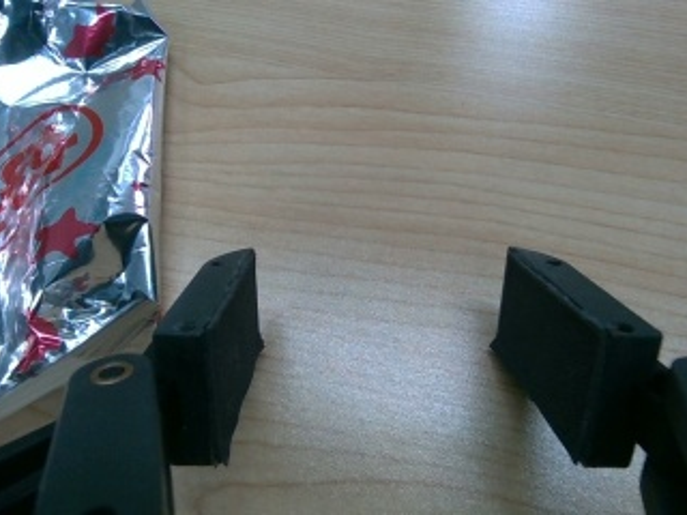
110 millimetres: is the spot at pixel x=664, y=391 farther than that from the camera? True or false?
false
Okay, how far behind the spot at pixel x=213, y=363 does the spot at pixel x=417, y=162 sit? Tell me briefly.
About 73 millimetres further away.
is the spot at pixel x=215, y=74 closer than 200 millimetres to the camera
True or false?
true
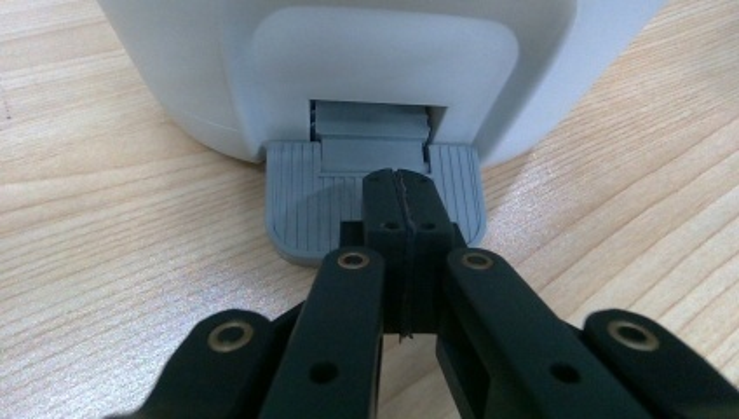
180 millimetres: is the spot at pixel x=16, y=259 farther than that from the camera? True or false?
false
is the spot at pixel x=647, y=273 closer than 300 millimetres to the camera
True or false?
true
